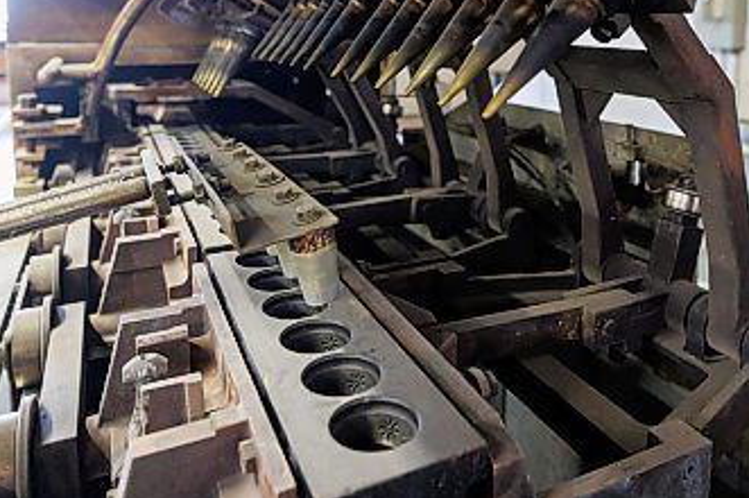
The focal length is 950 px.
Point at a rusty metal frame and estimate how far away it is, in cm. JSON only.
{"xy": [711, 157], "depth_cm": 81.3}
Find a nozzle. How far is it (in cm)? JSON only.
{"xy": [566, 16], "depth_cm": 67.4}
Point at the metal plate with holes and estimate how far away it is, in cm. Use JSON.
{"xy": [347, 395], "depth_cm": 61.9}
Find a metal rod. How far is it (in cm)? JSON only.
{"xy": [1, 222], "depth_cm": 86.0}
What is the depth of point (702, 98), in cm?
79.3
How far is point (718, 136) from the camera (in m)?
0.805
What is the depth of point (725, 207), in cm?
82.0
